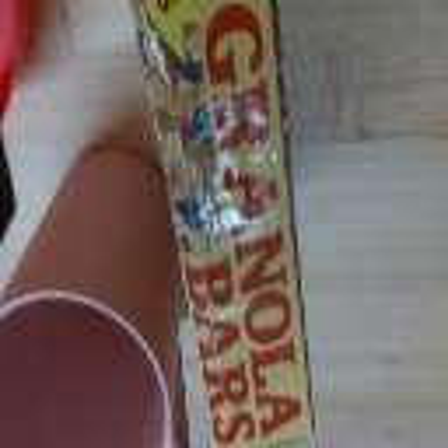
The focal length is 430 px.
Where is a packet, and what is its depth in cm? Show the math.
Location: (236, 229)
Endpoints: (175, 227), (293, 207)
Span in pixels = √((293 − 175)² + (227 − 207)²) = 120 px
Actual span ≈ 3.1 cm
Distance from the camera = focal length × actual span ÷ span in pixels = 430 × 3.1 ÷ 120 = 11.1 cm
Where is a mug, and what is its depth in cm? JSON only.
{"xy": [89, 334], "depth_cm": 22.0}
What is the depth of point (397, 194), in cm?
22.4
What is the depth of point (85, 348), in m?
0.215
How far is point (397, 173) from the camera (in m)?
0.221
